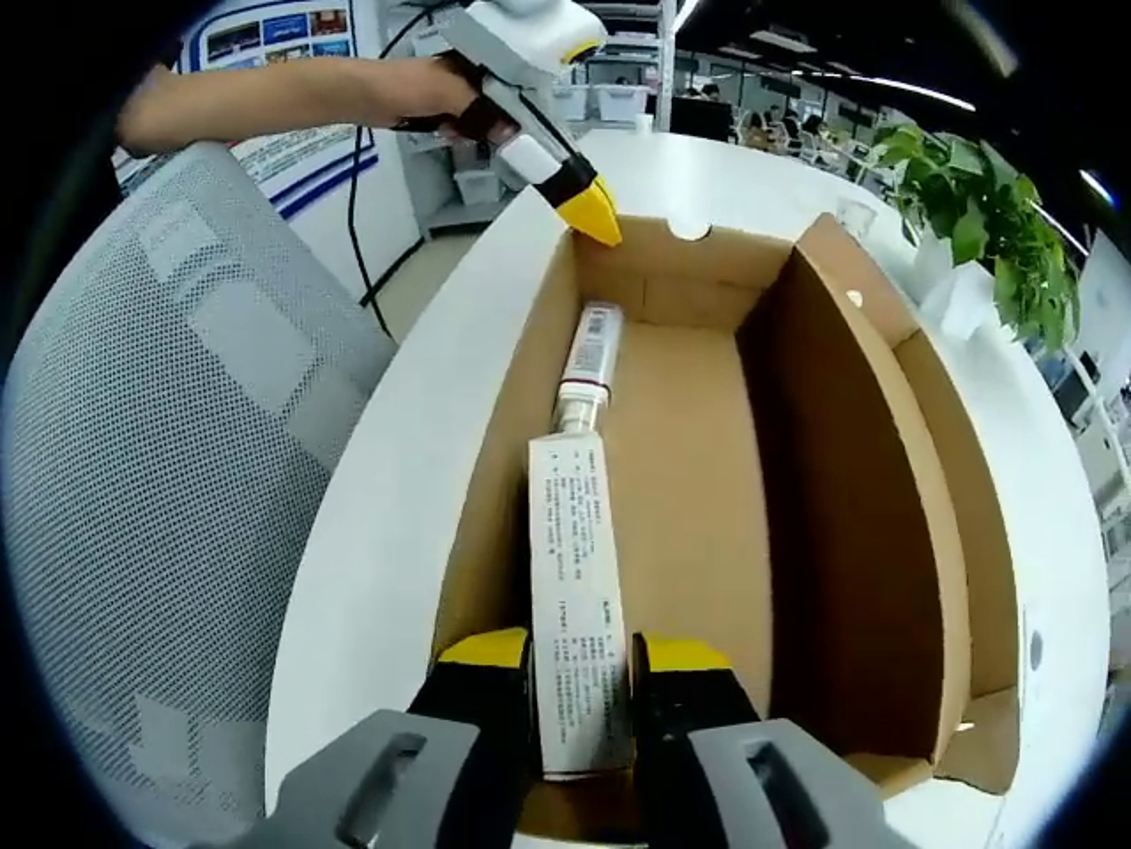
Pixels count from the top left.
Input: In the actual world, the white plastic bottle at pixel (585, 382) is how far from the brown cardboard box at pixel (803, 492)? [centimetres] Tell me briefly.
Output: About 13.3 cm, straight-line.
